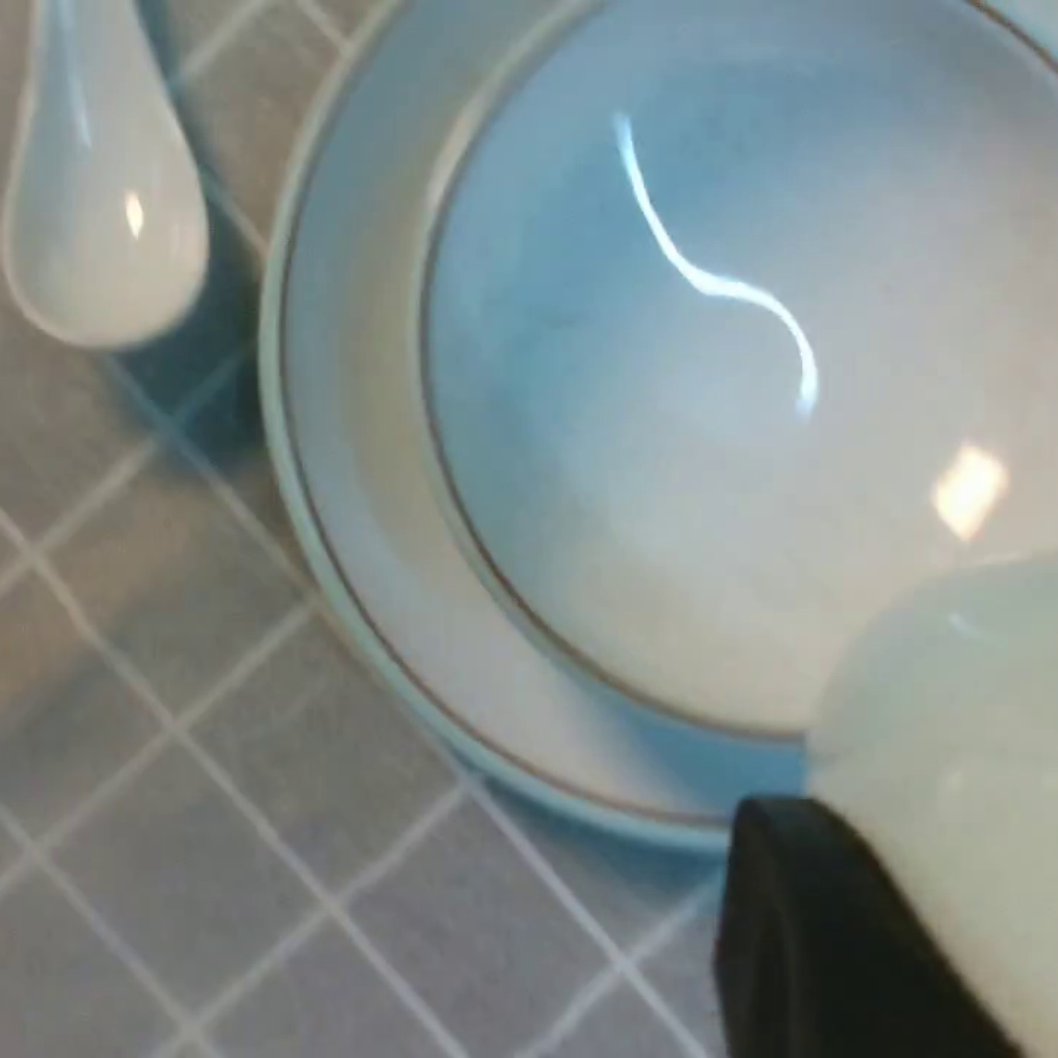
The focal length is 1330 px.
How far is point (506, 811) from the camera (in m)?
0.277
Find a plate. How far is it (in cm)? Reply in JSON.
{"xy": [810, 362], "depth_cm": 26.4}
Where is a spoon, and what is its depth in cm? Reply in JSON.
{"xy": [105, 207], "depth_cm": 26.7}
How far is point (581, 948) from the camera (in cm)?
27.8
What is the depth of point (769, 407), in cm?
26.5
